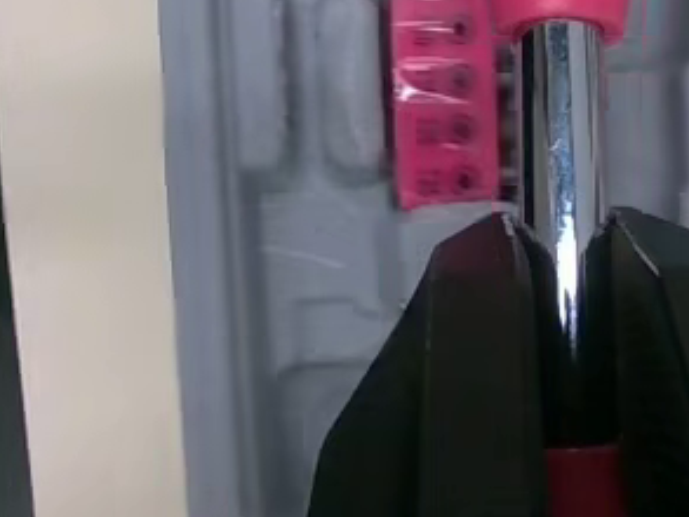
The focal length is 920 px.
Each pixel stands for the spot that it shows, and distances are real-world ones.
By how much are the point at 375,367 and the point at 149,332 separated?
3.84 inches

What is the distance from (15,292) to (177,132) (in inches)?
1.95

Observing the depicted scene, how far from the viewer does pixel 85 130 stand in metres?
0.164

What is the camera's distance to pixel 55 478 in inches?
6.75

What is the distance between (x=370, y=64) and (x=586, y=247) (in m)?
0.057

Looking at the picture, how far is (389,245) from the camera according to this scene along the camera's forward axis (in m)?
0.145

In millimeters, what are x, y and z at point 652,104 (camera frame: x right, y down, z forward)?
(49, -24, 140)

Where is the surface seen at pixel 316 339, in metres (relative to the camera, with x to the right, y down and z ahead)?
(-0.004, 0.013, 0.151)

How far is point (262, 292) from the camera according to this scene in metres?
0.148

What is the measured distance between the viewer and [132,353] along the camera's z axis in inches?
6.57

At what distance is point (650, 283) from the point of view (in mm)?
74

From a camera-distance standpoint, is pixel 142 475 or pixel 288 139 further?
pixel 142 475

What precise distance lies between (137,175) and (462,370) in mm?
107

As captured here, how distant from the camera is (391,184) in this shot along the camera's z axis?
0.144 metres

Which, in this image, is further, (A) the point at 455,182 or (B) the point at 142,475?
(B) the point at 142,475

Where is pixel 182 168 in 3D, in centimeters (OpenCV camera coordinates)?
(-2.3, -1.3, 13.9)

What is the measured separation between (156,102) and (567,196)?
0.090m

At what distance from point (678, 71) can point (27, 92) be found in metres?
0.109

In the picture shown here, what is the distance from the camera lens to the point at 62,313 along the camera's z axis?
168 millimetres

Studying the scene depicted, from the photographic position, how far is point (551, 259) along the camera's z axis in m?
0.093
